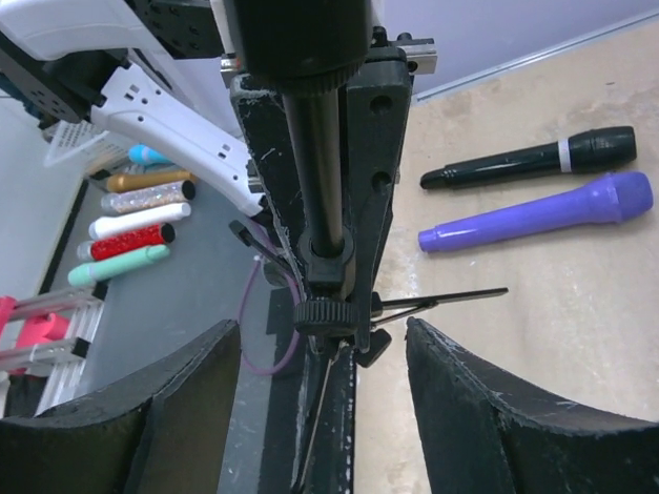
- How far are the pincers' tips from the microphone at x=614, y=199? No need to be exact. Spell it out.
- Sixteen inches.
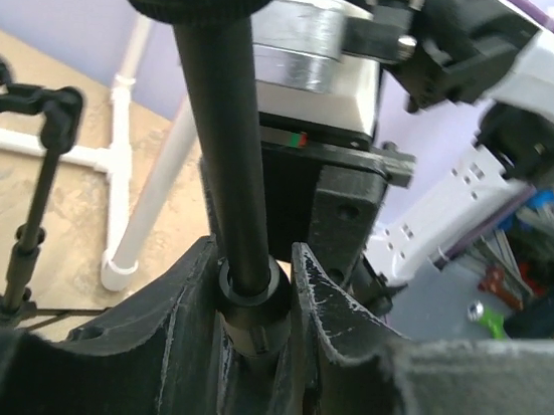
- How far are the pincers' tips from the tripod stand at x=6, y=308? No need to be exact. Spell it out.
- Thirteen inches.
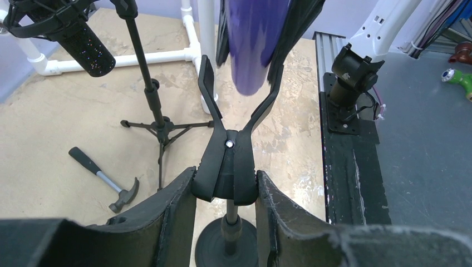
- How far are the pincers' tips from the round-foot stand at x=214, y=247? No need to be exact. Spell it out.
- Eleven inches.
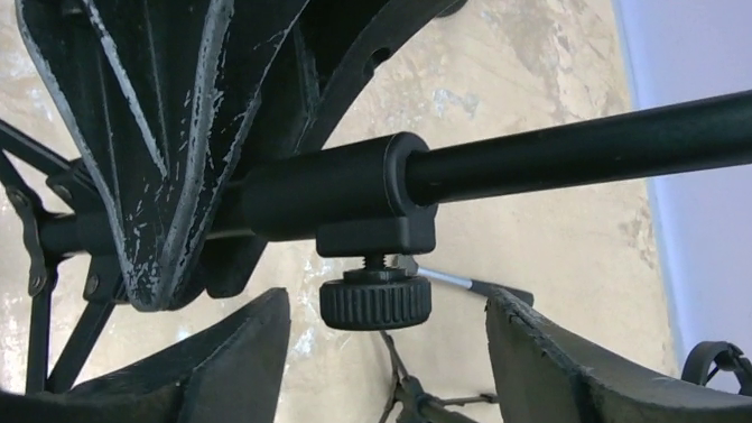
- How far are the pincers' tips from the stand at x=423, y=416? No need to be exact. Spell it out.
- Eleven inches.
